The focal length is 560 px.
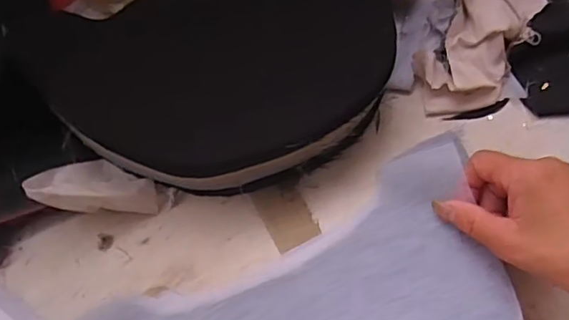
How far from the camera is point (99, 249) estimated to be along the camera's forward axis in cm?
44.8

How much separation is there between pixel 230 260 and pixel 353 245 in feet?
0.346

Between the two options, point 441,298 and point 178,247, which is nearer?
point 441,298

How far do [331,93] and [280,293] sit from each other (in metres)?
0.157

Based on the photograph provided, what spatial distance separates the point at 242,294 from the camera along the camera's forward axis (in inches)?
14.41

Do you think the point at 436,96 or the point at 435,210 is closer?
the point at 435,210

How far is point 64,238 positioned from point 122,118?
0.108m

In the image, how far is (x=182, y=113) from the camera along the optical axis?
0.441 m

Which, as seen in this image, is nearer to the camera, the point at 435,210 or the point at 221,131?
the point at 435,210

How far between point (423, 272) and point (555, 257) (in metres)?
0.083

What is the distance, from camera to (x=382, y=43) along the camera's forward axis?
1.421ft

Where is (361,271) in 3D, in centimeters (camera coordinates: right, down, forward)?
(5.0, 7.3, 36.0)

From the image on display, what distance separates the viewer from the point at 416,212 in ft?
1.228

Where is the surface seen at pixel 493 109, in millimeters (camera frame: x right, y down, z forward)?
(175, -42, 455)

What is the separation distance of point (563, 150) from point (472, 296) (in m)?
0.167

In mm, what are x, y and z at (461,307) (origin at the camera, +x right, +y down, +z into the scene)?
(112, 94, 342)

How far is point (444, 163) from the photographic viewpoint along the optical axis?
377 mm

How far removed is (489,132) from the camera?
443mm

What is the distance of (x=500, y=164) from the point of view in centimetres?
33.9

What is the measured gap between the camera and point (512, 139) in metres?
0.442

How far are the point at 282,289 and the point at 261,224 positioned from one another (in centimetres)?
8.6
